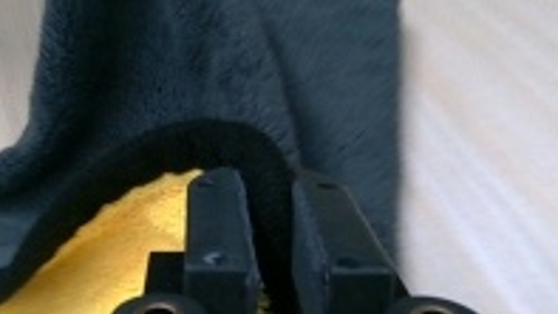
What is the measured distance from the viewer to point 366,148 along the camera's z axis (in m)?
0.212

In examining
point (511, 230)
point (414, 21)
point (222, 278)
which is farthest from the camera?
point (414, 21)

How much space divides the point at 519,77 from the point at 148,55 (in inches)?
5.42

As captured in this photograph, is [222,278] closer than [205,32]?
Yes

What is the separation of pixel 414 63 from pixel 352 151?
0.196 feet

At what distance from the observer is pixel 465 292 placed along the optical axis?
0.185m

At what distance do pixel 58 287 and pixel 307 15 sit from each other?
13.9 centimetres

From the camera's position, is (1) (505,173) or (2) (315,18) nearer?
(1) (505,173)

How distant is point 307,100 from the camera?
8.66 inches

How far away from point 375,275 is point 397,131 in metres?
0.154

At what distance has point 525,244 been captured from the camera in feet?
0.639

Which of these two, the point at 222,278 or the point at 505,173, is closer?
the point at 222,278

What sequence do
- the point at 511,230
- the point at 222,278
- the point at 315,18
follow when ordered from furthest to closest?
the point at 315,18, the point at 511,230, the point at 222,278

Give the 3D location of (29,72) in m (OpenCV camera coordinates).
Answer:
(-0.112, -0.038, 0.266)

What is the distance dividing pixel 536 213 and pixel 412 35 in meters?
0.094

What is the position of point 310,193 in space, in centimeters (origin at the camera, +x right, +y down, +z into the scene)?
(0.4, 0.5, 9.2)

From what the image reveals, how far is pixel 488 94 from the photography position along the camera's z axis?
0.237m

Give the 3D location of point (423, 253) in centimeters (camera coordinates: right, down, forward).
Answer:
(4.3, 3.0, 19.4)

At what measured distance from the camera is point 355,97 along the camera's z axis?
0.224 metres

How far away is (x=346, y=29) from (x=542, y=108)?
74 millimetres

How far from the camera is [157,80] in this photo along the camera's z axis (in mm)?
199

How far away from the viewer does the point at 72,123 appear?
184mm

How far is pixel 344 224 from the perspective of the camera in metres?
0.084
